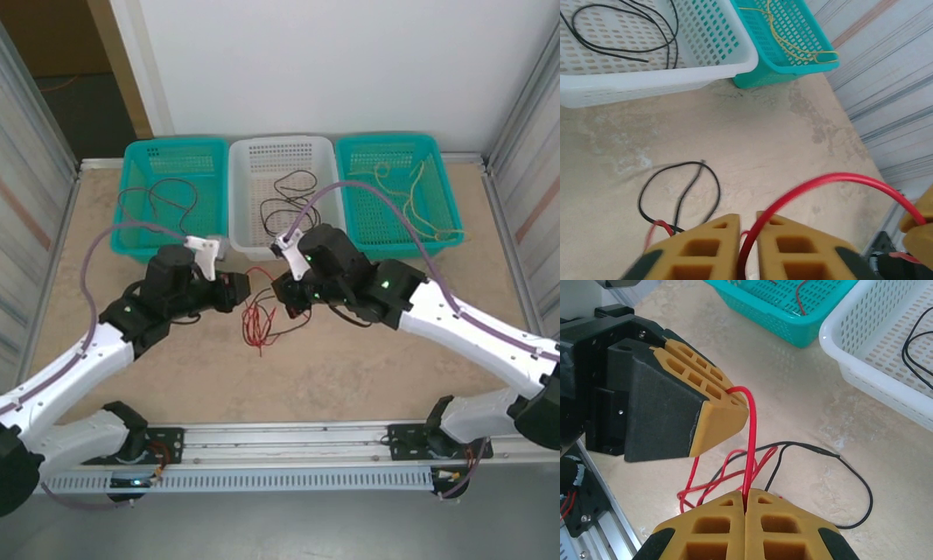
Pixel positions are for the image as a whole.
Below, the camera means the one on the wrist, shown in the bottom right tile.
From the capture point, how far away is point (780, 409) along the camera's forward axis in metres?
0.36

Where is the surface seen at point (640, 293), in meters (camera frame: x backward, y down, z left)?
(-0.584, -0.322, 0.269)

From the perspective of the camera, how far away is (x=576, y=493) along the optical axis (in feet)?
1.23

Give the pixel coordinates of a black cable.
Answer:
(834, 455)

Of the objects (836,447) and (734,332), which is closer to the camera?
(836,447)

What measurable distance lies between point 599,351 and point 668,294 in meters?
0.51

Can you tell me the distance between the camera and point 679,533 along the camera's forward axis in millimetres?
62

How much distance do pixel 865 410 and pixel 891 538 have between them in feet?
0.54

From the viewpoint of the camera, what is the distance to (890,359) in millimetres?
340

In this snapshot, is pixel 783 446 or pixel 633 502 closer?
pixel 783 446

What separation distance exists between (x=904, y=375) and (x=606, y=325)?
36.8 cm

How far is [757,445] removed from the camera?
34.7 cm

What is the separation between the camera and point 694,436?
0.12 metres

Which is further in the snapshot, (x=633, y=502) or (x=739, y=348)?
(x=739, y=348)

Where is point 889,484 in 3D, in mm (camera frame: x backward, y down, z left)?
(-289, 84, -183)

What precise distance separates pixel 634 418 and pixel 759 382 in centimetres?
29.2

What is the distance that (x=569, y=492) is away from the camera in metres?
0.37

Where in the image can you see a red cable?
(750, 437)

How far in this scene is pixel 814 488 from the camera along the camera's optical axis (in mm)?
307
